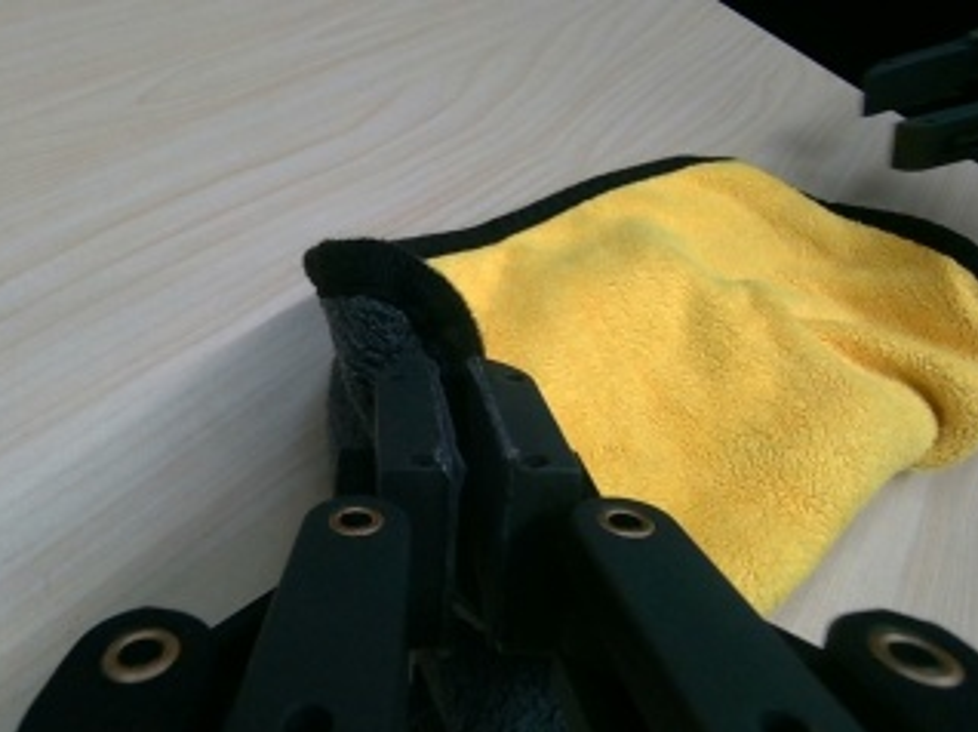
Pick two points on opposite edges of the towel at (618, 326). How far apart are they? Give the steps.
Actual size ≈ 21.3 cm
Endpoints: (401, 240), (956, 460)
Apparent size = √((956 - 401)² + (460 - 240)²) = 597 px
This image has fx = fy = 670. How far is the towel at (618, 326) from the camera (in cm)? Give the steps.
Depth = focal length · actual size / apparent size = 670 · 21.3 / 597 = 23.9 cm
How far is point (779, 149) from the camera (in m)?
0.366
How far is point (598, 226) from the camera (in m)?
0.275
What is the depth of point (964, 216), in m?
0.371
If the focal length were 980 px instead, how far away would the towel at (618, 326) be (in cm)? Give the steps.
Depth = focal length · actual size / apparent size = 980 · 21.3 / 597 = 35.0 cm
